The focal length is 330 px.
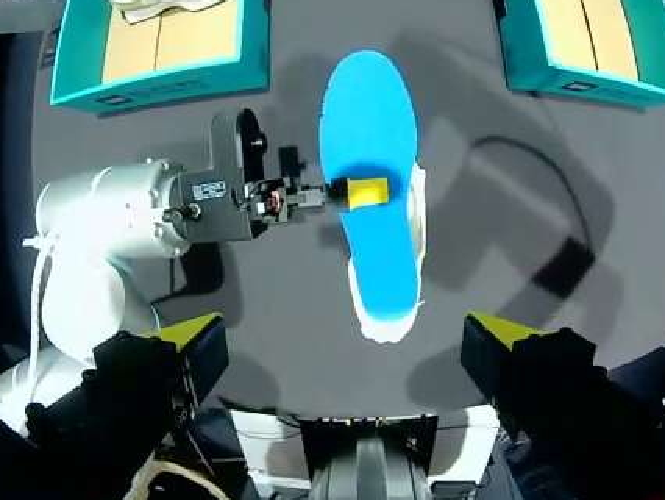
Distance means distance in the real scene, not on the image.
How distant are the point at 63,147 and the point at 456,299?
857mm

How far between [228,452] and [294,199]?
1.959 metres

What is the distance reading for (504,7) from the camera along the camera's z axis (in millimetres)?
370

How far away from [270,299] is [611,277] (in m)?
0.678

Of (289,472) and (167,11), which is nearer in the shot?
(167,11)

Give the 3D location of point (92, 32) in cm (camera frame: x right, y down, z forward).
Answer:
(-47.7, -39.3, 40.8)

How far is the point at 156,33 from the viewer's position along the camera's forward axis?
45.1 cm

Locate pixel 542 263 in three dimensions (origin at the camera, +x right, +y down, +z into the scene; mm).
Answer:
(374, 37, 509)

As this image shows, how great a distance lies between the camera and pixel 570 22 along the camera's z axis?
0.386 meters

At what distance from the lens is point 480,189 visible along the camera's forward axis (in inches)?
19.22

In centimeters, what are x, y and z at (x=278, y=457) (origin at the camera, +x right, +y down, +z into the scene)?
(-18.1, 70.1, 94.4)

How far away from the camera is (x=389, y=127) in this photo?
27.7 cm

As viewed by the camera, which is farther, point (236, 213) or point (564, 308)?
point (564, 308)

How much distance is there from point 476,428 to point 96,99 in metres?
1.237

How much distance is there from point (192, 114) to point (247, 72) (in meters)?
0.156

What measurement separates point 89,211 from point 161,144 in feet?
0.992

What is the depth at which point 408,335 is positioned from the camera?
1.824 feet

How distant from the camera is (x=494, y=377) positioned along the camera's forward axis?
0.287ft

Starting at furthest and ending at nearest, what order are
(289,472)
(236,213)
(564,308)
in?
(289,472) → (564,308) → (236,213)

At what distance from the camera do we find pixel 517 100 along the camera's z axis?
1.462 feet

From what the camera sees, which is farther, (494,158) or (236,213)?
(494,158)

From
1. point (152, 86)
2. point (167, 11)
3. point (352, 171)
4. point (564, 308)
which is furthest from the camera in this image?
point (564, 308)

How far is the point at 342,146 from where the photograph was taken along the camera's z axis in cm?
28.0
